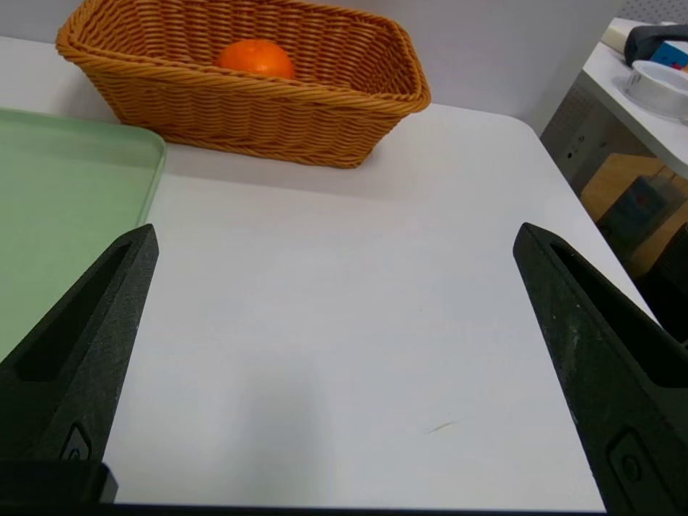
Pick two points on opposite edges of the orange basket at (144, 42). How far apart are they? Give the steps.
Real size ≈ 28.4 cm
Opposite edges: (56, 41), (428, 103)
Apparent size = √((428 − 56)² + (103 − 41)²) = 377 px
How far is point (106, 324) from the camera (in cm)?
8.7
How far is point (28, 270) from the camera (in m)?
0.301
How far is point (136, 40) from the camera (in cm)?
47.1
